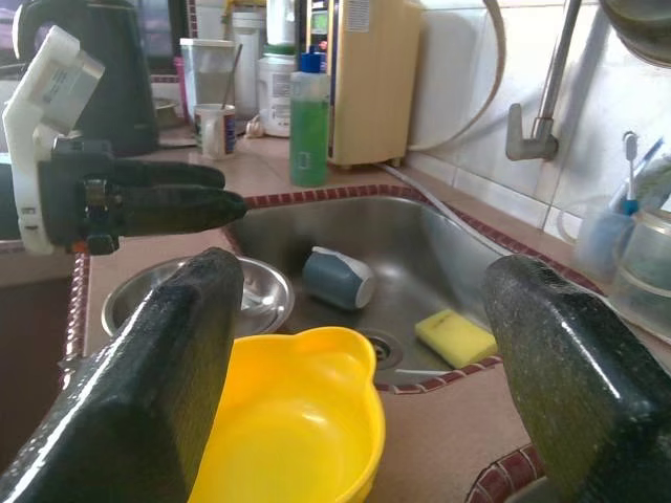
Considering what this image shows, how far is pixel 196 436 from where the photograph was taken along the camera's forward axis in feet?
0.234

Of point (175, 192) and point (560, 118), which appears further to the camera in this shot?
point (560, 118)

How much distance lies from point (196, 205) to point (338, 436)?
0.506 feet

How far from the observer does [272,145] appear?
93.1 cm

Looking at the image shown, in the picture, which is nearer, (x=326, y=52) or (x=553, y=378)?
(x=553, y=378)

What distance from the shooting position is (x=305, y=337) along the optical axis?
0.250m

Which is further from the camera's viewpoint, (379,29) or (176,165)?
(379,29)

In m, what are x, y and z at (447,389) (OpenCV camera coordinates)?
(0.081, 0.104, 0.306)

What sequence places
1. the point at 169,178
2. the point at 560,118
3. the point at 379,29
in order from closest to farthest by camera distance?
the point at 169,178
the point at 560,118
the point at 379,29

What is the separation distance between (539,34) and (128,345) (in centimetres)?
63.8

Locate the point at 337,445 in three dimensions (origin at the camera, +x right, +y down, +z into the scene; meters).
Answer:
(0.000, 0.106, 0.224)

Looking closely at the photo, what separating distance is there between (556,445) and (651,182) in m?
0.428

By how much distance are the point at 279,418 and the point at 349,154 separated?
1.856 feet

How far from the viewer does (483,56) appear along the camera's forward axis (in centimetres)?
63.3

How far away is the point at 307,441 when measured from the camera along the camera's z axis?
9.03 inches

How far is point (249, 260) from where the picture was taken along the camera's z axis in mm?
398

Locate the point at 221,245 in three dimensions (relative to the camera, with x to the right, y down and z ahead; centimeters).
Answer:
(-13.2, -0.1, 48.7)

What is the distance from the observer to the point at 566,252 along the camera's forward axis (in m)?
0.523

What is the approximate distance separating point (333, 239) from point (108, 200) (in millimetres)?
494

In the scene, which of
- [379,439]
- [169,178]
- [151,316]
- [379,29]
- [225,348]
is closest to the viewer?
[151,316]

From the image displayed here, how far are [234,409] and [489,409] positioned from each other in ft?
0.570

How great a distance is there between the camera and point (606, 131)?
49.1 centimetres

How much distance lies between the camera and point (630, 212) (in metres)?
0.420
